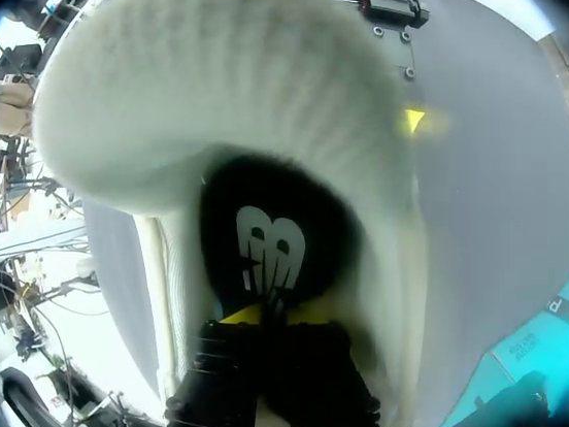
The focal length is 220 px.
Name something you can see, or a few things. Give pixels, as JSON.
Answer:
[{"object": "shoe", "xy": [211, 86]}, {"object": "black insole", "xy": [268, 230]}]

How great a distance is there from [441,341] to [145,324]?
0.26 meters

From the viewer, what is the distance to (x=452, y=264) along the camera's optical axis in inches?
4.45

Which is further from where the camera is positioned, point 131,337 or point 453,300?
point 131,337

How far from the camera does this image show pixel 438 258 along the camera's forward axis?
0.11 metres

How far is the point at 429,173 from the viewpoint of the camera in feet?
0.33

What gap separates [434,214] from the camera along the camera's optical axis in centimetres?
10.7

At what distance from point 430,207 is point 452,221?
0.02m

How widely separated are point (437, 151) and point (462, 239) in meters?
0.06

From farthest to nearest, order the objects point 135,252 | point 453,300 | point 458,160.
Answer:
point 135,252 > point 453,300 > point 458,160

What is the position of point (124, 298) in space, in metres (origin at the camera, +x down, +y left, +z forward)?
(0.080, 0.152, 0.154)

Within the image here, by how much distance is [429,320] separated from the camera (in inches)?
4.67

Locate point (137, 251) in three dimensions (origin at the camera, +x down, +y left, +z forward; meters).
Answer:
(0.029, 0.118, 0.144)

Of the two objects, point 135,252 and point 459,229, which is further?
point 135,252

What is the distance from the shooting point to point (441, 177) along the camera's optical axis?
9.9 centimetres

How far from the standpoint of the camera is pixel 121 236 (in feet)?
0.48

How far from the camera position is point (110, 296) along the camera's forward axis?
15.8 cm

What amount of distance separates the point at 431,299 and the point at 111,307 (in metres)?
0.29
